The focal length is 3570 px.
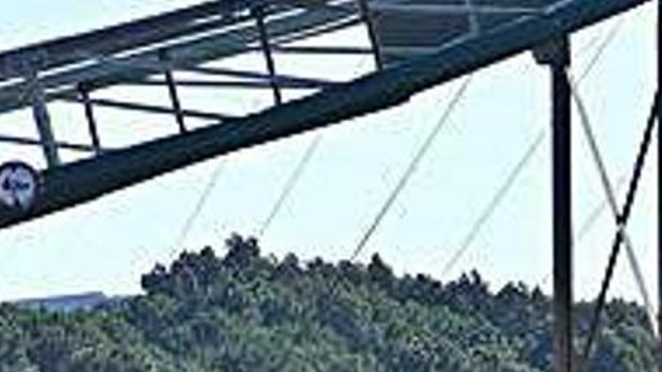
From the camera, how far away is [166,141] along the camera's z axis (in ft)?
118

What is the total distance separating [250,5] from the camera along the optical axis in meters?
36.1

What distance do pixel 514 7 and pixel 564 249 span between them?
151 inches

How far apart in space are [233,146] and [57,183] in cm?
191

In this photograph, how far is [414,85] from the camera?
120 ft

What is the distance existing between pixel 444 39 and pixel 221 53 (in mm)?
2349

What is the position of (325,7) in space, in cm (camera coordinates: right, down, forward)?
(-5, -184, 3702)

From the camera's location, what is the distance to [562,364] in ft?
133

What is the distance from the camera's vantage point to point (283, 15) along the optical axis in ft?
121

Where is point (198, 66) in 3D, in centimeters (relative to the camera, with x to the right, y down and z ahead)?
(-137, -123, 3685)

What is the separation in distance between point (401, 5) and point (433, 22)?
1.34 feet

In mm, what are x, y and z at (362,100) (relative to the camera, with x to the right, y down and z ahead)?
(318, -866, 36435)

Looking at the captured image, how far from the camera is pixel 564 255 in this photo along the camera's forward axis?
4033cm

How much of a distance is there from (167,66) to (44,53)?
4.76 ft

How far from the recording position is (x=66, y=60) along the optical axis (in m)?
36.1

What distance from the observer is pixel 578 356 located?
140 feet

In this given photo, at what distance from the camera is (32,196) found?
3539cm

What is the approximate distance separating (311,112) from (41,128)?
8.98ft
